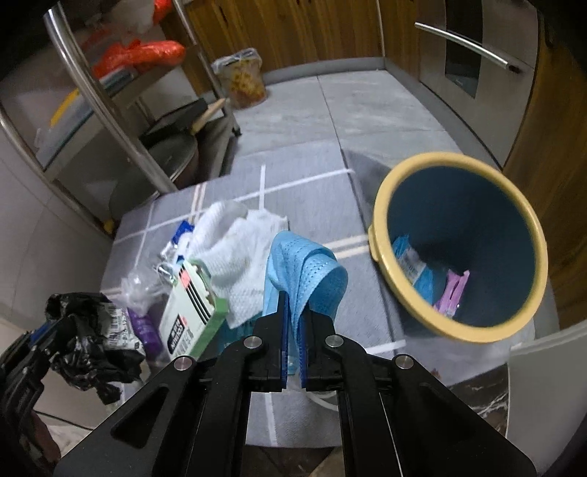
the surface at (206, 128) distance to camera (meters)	0.779
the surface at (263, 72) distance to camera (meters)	1.077
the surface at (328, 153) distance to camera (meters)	0.346
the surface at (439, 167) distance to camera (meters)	0.265
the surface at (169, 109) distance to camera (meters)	0.888
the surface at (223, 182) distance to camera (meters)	0.375
